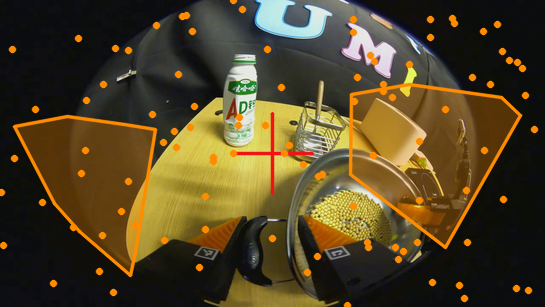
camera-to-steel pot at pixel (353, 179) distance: 21.9 cm
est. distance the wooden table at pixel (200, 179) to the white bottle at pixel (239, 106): 14.6 cm
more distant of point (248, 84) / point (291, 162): point (291, 162)
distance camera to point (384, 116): 31.6 cm
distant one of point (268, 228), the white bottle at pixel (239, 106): the white bottle at pixel (239, 106)
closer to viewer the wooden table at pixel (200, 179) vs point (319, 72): the wooden table at pixel (200, 179)
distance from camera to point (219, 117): 34.1 cm
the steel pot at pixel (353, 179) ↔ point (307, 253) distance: 18.6 cm
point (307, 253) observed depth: 8.0 cm
